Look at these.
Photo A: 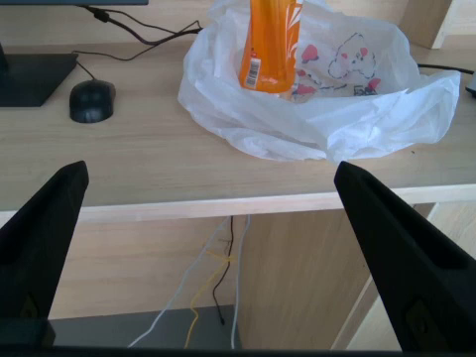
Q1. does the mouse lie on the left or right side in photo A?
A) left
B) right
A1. A) left

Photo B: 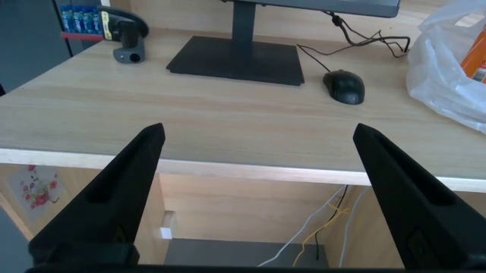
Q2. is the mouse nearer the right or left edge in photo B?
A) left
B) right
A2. B) right

